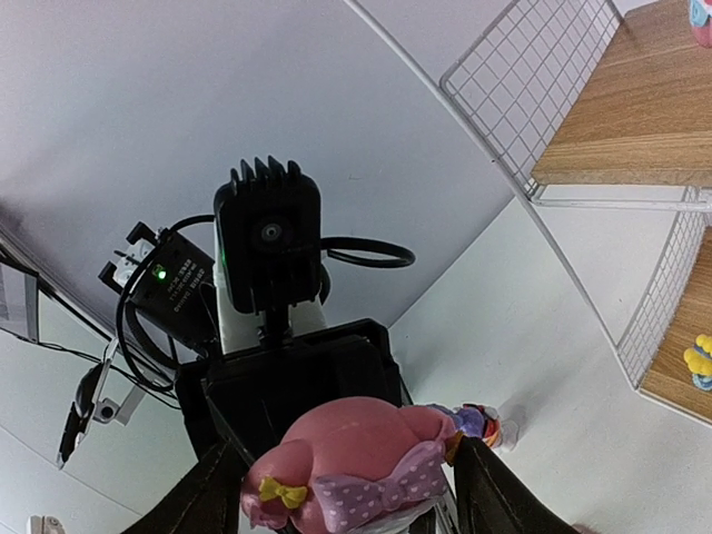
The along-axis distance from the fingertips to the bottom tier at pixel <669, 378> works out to 4.2 in.
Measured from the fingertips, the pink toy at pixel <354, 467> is 1.0 in away.
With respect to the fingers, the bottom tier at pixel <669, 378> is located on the right.
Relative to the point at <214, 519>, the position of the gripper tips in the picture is higher.
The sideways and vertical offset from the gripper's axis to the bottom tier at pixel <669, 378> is 10.9 in to the right and 4.0 in down.
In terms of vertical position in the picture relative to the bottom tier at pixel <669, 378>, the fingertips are further down.
